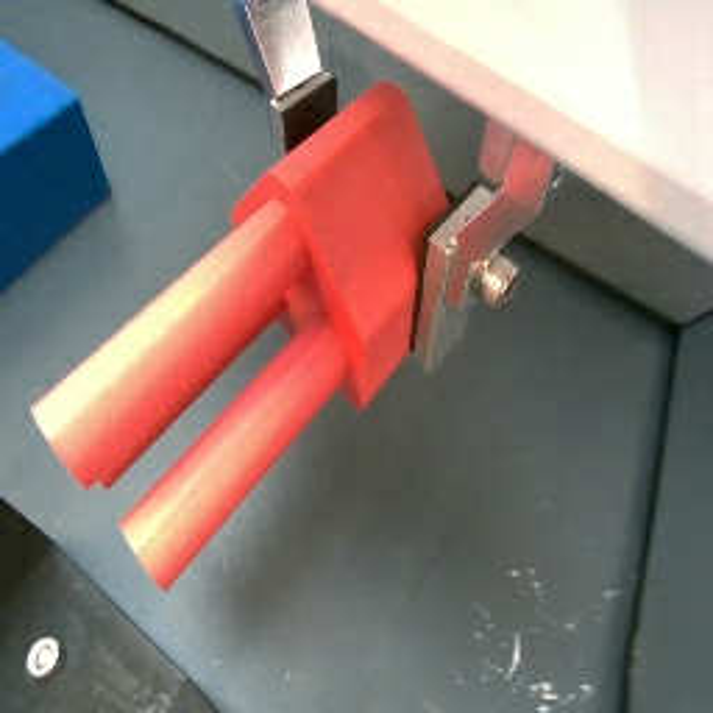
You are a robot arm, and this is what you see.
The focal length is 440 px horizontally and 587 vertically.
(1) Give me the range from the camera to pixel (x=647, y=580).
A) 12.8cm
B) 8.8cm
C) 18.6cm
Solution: C) 18.6cm
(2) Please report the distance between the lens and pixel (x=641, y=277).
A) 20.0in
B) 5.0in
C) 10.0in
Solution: C) 10.0in
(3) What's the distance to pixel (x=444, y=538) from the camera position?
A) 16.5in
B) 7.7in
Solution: B) 7.7in
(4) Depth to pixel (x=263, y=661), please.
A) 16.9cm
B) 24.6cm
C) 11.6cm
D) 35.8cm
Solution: A) 16.9cm
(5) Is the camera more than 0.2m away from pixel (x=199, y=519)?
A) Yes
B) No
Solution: B) No
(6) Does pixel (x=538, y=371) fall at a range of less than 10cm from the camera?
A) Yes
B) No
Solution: B) No
